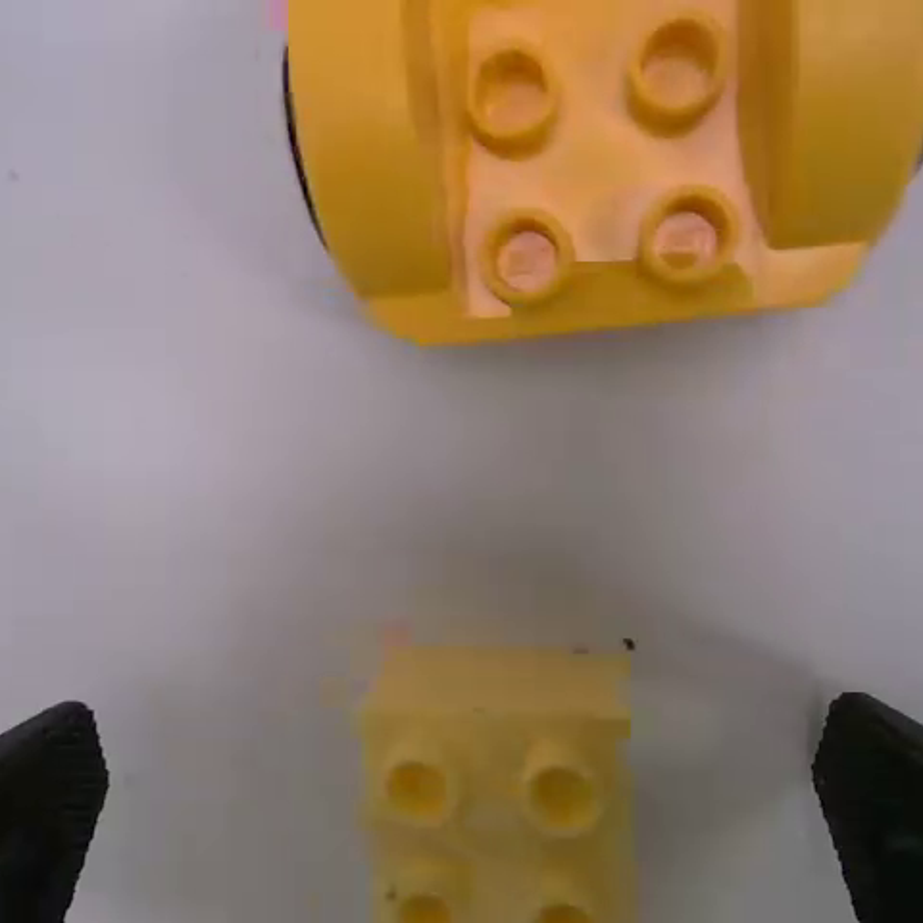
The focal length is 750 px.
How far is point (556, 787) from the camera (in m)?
0.085
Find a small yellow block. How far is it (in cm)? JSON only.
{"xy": [491, 760], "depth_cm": 8.6}
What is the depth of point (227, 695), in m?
0.114
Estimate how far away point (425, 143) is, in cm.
7.0
